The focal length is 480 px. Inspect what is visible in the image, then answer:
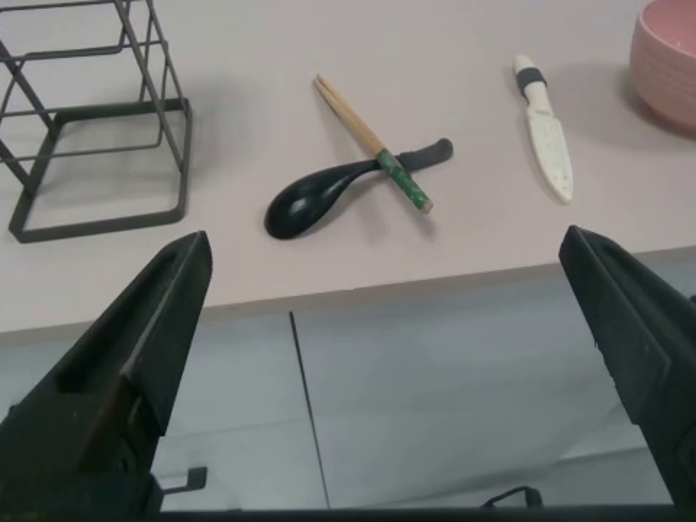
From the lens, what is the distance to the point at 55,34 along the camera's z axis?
21.56 inches

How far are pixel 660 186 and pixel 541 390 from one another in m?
0.279

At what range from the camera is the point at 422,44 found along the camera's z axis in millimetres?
540

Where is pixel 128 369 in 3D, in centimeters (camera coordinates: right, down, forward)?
(-3.7, 1.8, 8.0)

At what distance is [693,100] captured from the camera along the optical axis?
1.222 ft

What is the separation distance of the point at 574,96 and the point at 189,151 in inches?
14.54

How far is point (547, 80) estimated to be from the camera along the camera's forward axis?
48.6 centimetres

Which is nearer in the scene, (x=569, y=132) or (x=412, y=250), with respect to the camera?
(x=412, y=250)

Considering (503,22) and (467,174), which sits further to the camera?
(503,22)

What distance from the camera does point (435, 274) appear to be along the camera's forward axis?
0.314m

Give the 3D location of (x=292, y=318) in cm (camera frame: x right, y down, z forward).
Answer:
(-4.1, 4.1, 34.5)

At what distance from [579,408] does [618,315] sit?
2.067 feet

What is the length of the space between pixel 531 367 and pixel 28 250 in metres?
0.456

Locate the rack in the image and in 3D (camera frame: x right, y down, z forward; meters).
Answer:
[102, 222], at (-0.172, -0.027, 0.333)

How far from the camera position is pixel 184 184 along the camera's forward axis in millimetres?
363

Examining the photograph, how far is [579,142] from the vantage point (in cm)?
41.2

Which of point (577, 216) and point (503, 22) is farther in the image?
point (503, 22)

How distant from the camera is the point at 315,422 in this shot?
51.7 centimetres
